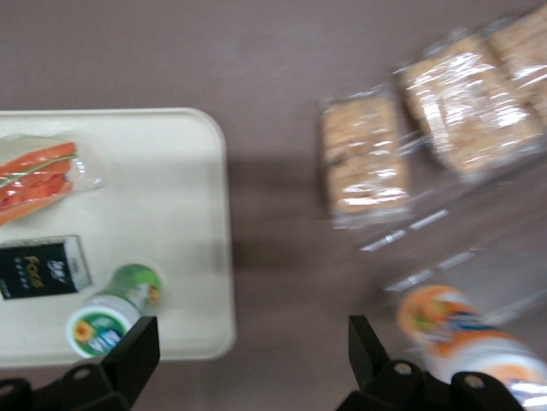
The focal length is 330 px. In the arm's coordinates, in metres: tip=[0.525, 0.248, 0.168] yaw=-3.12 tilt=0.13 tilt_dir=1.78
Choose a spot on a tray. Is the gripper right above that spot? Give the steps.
Tray: at (158, 213)
Spot straight below the gripper: (263, 212)
Offset right in the picture ≈ -0.105 m
Offset up in the picture ≈ 0.002 m
Picture right, in the arm's axes = (cos(yaw), sin(yaw)) = (cos(-3.12), sin(-3.12)) = (-1.000, -0.022)
Picture up, in the arm's axes = (-sin(yaw), cos(yaw)) = (0.022, -1.000)
Move = offset right * picture right + offset up * picture up = -0.105 * (-1.000, -0.022) + 0.002 * (0.022, -1.000) = (0.105, 0.000) m
New position = tip + move = (0.525, 0.248) + (0.105, 0.000) = (0.630, 0.248) m
Distance to move = sqrt(0.105^2 + 0.000^2) = 0.105 m
Lined up (within 0.02 m)? 0.105 >= 0.02, so no
